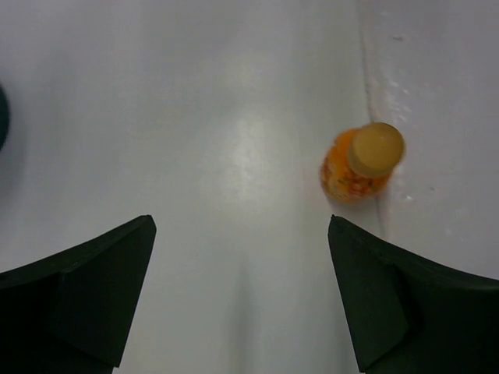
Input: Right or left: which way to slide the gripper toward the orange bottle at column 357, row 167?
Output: Right.
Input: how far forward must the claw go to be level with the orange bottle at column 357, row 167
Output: 0.081 m.
